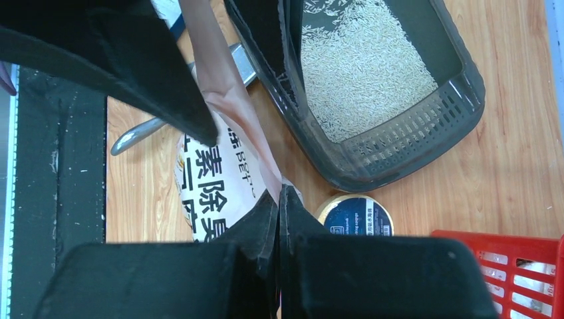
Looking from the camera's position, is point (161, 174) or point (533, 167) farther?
point (533, 167)

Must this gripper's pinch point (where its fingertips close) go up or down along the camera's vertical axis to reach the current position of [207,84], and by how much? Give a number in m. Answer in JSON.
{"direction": "up", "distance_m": 0.054}

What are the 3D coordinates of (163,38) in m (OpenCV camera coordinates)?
(-0.051, -0.053, 0.125)

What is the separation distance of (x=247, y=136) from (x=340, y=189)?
0.811ft

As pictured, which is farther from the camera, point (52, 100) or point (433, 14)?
point (52, 100)

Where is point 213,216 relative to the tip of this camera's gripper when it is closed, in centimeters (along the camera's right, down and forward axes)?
(-4.3, 2.6, 6.4)

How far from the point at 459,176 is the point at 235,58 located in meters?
0.38

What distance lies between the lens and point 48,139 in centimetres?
40.0

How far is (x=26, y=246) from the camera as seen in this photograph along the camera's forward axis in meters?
0.39

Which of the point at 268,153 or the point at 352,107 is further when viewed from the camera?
the point at 352,107

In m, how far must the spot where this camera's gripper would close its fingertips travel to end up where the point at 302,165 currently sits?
0.28

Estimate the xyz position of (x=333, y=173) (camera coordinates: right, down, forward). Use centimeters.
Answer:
(6.7, 1.9, 35.2)

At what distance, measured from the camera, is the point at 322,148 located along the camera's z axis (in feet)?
1.13

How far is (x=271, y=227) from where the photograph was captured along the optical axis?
0.09m

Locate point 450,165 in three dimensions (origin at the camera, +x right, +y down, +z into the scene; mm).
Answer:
(266, 12, 439)

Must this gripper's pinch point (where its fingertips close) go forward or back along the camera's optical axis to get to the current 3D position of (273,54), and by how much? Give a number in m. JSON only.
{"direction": "back", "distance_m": 0.047}

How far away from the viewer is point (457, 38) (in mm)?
369

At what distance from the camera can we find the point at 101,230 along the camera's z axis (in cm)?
39.8

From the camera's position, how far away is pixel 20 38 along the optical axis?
0.08 m

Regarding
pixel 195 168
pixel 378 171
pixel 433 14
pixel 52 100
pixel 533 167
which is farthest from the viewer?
pixel 533 167

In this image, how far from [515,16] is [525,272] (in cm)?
44.1

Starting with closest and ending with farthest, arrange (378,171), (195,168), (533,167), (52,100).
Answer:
1. (195,168)
2. (378,171)
3. (52,100)
4. (533,167)

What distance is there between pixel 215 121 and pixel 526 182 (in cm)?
51.8

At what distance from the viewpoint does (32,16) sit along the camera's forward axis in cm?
7.8

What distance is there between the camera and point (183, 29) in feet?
1.40

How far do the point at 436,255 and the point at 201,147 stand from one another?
206 mm

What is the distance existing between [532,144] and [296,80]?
51.6 centimetres
